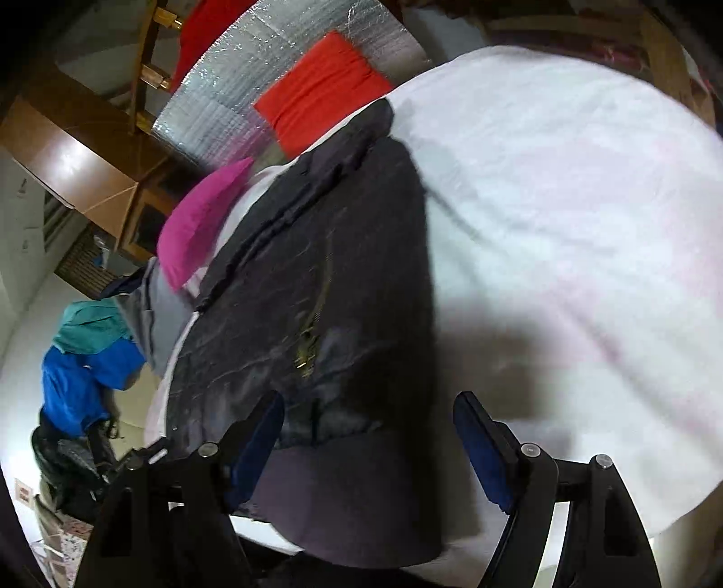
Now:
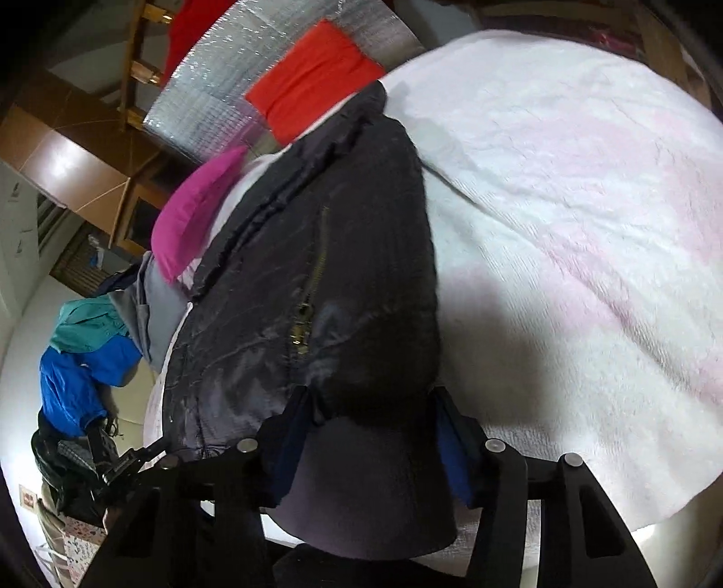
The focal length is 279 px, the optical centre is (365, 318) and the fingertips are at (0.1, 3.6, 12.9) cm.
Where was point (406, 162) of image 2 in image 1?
[409, 188]
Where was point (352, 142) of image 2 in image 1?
[358, 162]
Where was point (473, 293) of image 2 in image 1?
[470, 325]
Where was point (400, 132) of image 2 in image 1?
[404, 156]
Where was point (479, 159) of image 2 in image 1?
[481, 187]
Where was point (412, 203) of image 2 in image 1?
[414, 232]
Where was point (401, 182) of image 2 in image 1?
[404, 210]
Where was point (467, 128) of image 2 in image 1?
[470, 152]
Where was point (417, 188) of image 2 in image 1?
[420, 217]
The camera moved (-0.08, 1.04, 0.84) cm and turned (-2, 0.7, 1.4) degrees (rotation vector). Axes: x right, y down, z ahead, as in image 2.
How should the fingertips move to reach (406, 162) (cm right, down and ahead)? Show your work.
Same point in image 1: (409, 188)
Lens distortion: too large to triangulate
Depth by eye ≈ 18.3 cm
Right of the camera ≈ 3.1 cm
Down from the camera ≈ -11.7 cm
From the fingertips = (right, down, depth) - fingertips = (3.1, -11.7, 18.3) - (0.1, 3.6, 12.9) = (3.0, -15.3, 5.4) cm
Would the fingertips close on that exact spot? no
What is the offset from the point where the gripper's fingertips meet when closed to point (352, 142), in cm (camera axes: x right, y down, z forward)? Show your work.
Same point in image 1: (358, 162)
Lens distortion: too large to triangulate
Depth by eye ≈ 25.1 cm
Right of the camera ≈ -1.3 cm
Down from the camera ≈ -18.5 cm
From the fingertips = (right, down, depth) - fingertips = (-1.3, -18.5, 25.1) - (0.1, 3.6, 12.9) = (-1.4, -22.1, 12.2) cm
Would the fingertips close on that exact spot? no
